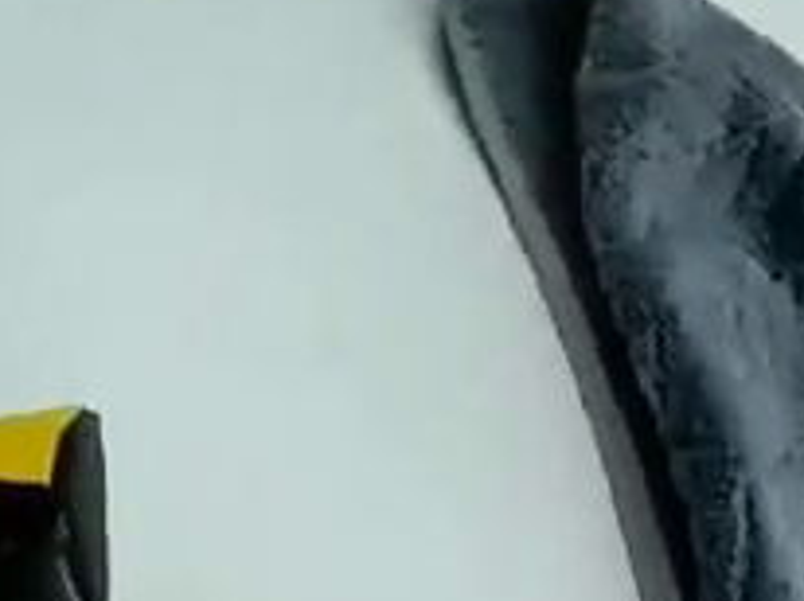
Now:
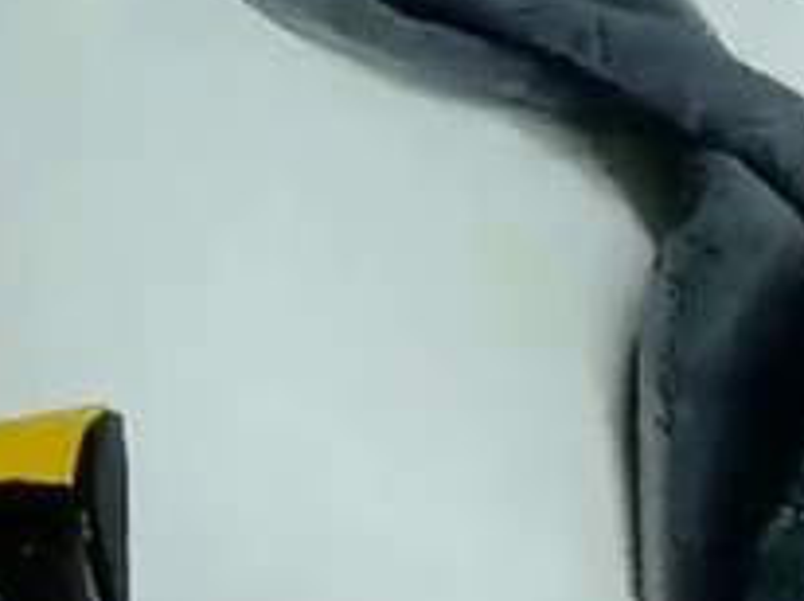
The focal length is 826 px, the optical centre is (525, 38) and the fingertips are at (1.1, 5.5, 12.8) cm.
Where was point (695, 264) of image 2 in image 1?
out of view
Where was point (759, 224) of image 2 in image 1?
out of view
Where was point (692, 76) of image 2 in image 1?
out of view
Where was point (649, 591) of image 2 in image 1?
[505, 173]
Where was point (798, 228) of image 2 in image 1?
out of view
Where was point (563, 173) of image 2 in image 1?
out of view
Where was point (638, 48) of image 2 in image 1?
out of view
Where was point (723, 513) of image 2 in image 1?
[548, 98]
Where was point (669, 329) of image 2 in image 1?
out of view
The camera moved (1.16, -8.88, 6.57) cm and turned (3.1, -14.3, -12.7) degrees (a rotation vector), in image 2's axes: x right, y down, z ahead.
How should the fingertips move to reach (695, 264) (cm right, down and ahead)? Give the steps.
In image 1: out of view, so can't triangulate
Depth ≈ 26.7 cm
Right of the camera ≈ 5.7 cm
Down from the camera ≈ 7.6 cm
Offset = (right, down, depth) - fingertips = (5.7, 7.6, 26.7) - (1.1, 5.5, 12.8) = (4.6, 2.1, 13.9) cm
Would closing now pinch that exact spot? no
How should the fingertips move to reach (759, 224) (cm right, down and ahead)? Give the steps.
In image 1: out of view, so can't triangulate
Depth ≈ 28.1 cm
Right of the camera ≈ 8.3 cm
Down from the camera ≈ 6.6 cm
Offset = (right, down, depth) - fingertips = (8.3, 6.6, 28.1) - (1.1, 5.5, 12.8) = (7.2, 1.1, 15.3) cm
Would closing now pinch that exact spot? no
